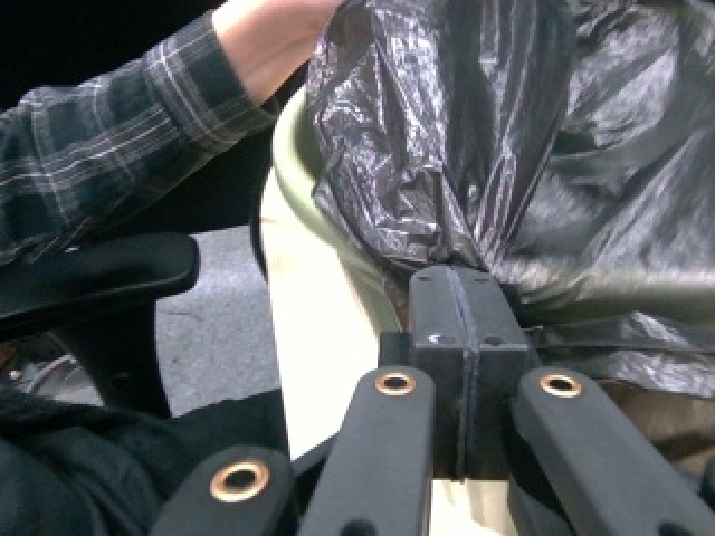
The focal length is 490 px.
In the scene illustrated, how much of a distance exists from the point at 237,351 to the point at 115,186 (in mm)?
1015

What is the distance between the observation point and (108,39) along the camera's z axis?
112.2 centimetres

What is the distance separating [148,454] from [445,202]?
1.255 ft

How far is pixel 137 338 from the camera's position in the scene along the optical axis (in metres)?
0.526

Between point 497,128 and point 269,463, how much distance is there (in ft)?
0.406

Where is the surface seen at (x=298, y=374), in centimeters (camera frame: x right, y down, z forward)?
(-4.0, 7.3, 33.9)

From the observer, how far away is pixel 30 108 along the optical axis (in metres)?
0.339

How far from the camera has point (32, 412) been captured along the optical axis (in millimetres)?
372

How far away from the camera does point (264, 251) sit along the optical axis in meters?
0.453

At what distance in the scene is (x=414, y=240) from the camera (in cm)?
12.8

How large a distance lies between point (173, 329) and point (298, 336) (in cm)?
115.5

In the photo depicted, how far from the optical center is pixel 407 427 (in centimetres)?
6.3

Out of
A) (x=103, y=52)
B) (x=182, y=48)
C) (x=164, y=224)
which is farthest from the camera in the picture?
(x=164, y=224)

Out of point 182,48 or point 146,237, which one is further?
point 146,237

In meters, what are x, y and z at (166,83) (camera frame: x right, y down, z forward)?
(-0.123, -0.120, 0.326)

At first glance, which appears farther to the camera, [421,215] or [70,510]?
[70,510]

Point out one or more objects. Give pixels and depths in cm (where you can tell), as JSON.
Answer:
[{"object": "plaid sleeve", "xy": [72, 144], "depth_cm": 33.9}, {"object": "black chair armrest", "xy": [61, 278], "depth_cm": 46.8}, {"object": "film", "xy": [597, 144]}]

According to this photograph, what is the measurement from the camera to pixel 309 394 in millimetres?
325
